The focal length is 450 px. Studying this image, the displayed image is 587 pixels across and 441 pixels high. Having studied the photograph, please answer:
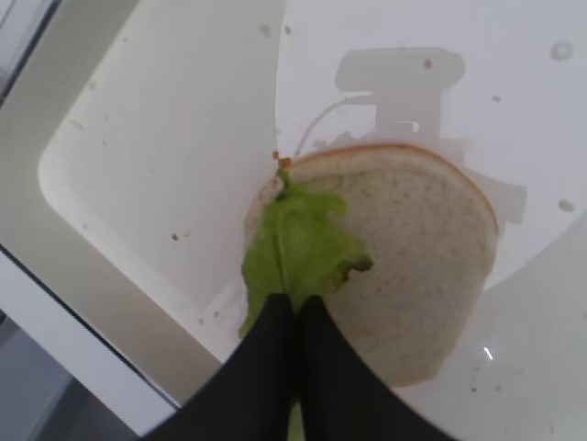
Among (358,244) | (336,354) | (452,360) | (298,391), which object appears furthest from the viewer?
(452,360)

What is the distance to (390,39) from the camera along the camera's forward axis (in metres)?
0.146

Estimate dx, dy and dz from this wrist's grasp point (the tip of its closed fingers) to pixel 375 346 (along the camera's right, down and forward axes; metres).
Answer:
(0.028, 0.016, 0.039)

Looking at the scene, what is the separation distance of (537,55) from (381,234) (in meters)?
0.073

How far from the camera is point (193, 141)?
6.72 inches

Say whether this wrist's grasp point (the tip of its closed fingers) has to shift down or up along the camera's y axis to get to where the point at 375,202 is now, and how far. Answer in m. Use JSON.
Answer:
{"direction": "up", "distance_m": 0.034}

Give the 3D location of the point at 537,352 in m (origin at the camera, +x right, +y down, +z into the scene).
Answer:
(0.087, 0.053, 0.163)

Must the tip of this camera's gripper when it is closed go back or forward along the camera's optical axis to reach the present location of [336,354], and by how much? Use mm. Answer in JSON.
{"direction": "back", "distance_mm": 33}

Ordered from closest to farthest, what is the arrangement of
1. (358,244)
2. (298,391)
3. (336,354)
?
(336,354), (298,391), (358,244)

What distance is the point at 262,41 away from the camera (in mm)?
155

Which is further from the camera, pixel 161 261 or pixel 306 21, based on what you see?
pixel 161 261

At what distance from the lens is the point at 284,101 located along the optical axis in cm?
15.9

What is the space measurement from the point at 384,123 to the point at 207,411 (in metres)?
0.113

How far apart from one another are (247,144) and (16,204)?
0.331 ft

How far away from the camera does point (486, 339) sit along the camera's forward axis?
16.6cm

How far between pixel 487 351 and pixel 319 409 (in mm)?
120

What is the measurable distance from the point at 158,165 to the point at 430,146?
0.103 meters

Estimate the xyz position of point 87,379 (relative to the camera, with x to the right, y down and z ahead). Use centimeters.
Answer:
(-10.2, 8.5, 22.1)

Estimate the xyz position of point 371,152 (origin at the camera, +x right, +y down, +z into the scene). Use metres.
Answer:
(0.025, -0.018, 0.146)

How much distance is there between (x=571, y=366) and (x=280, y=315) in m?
0.123

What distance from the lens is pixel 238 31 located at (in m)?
0.156

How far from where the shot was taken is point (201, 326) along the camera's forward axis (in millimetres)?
194

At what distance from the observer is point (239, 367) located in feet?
0.267

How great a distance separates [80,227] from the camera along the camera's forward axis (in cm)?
19.3

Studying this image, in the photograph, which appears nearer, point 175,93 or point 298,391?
point 298,391

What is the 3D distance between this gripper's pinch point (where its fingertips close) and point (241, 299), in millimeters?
70
